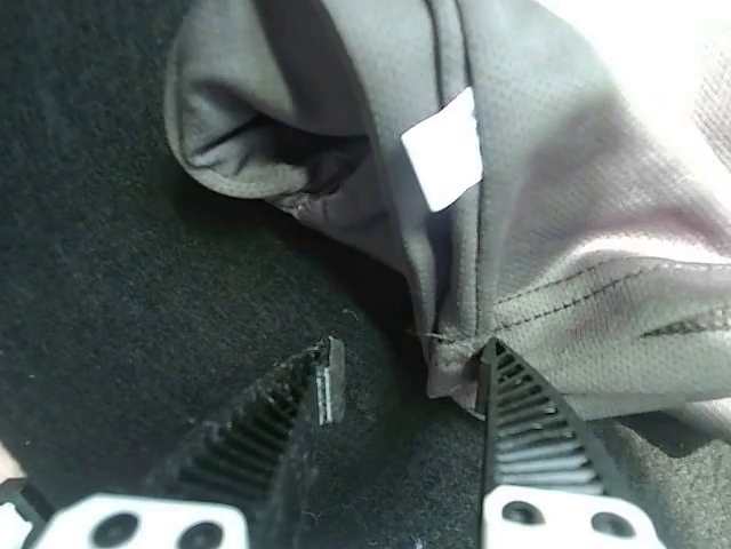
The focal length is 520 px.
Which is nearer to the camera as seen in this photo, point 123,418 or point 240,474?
point 240,474

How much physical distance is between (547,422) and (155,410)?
0.373 feet

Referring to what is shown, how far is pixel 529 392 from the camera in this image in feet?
0.34

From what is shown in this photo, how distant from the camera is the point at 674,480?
15.7cm

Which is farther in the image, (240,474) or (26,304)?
(26,304)

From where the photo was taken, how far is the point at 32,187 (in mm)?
145

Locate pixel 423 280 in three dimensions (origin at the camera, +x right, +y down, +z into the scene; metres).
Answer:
(0.015, 0.003, 0.122)

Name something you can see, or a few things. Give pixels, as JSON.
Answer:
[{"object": "white label", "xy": [444, 150]}]

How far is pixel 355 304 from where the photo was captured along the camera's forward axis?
0.15 metres

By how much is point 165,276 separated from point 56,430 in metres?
0.06

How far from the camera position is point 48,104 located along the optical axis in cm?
14.1

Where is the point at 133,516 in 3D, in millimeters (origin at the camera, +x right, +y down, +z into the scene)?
(-32, 35, 74)

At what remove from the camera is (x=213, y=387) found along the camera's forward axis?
6.11 inches

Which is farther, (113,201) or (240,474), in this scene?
(113,201)

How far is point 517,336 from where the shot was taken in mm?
131

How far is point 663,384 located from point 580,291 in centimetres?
2.8

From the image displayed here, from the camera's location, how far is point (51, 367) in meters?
0.15

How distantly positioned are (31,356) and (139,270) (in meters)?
0.04
